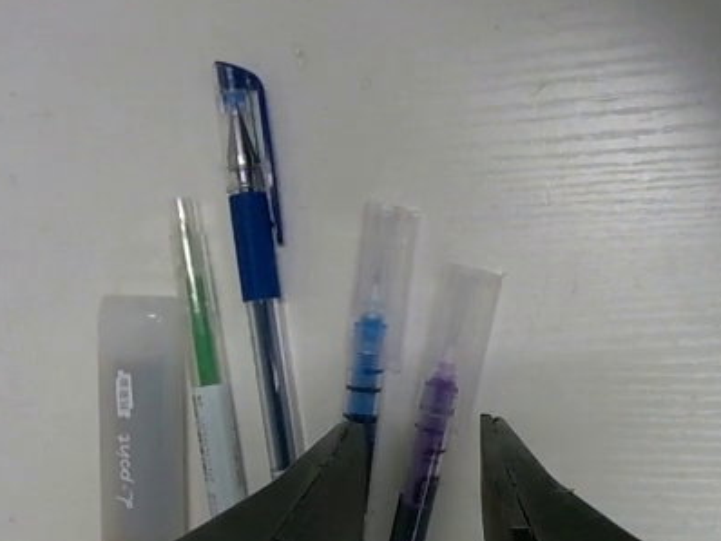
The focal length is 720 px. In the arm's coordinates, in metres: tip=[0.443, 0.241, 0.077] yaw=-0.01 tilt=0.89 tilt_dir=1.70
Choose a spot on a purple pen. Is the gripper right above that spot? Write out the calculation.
Purple pen: at (466, 301)
Spot straight below the gripper: (458, 412)
Error right in the image: about 0.003 m
Error up in the image: about 0.031 m
Image right, in the arm's axes = (cos(yaw), sin(yaw)) = (cos(-0.01), sin(-0.01)) = (1.000, -0.010)
Image up, in the arm's axes = (-sin(yaw), cos(yaw)) = (0.010, 1.000)
Move = error right * image right + error up * image up = 0.003 * (1.000, -0.010) + 0.031 * (0.010, 1.000) = (0.003, 0.031) m
Target = tip + move = (0.443, 0.241) + (0.003, 0.031) = (0.446, 0.272) m
Distance to move = sqrt(0.003^2 + 0.031^2) = 0.031 m
Lined up (within 0.02 m)? 0.031 >= 0.02, so no
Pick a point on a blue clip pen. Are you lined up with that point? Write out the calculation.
Blue clip pen: at (256, 219)
Spot straight below the gripper: (458, 412)
Error right in the image: about -0.054 m
Error up in the image: about 0.053 m
Image right, in the arm's axes = (cos(yaw), sin(yaw)) = (cos(-0.01), sin(-0.01)) = (1.000, -0.010)
Image up, in the arm's axes = (-sin(yaw), cos(yaw)) = (0.010, 1.000)
Move = error right * image right + error up * image up = -0.054 * (1.000, -0.010) + 0.053 * (0.010, 1.000) = (-0.053, 0.054) m
Target = tip + move = (0.443, 0.241) + (-0.053, 0.054) = (0.390, 0.295) m
Distance to move = sqrt((-0.053)^2 + 0.054^2) = 0.076 m
Lined up (within 0.02 m)? 0.076 >= 0.02, so no
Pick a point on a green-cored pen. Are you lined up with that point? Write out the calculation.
Green-cored pen: at (212, 398)
Spot straight below the gripper: (458, 412)
Error right in the image: about -0.070 m
Error up in the image: about 0.004 m
Image right, in the arm's axes = (cos(yaw), sin(yaw)) = (cos(-0.01), sin(-0.01)) = (1.000, -0.010)
Image up, in the arm's axes = (-sin(yaw), cos(yaw)) = (0.010, 1.000)
Move = error right * image right + error up * image up = -0.070 * (1.000, -0.010) + 0.004 * (0.010, 1.000) = (-0.070, 0.005) m
Target = tip + move = (0.443, 0.241) + (-0.070, 0.005) = (0.373, 0.246) m
Distance to move = sqrt((-0.070)^2 + 0.005^2) = 0.070 m
Lined up (within 0.02 m)? 0.070 >= 0.02, so no
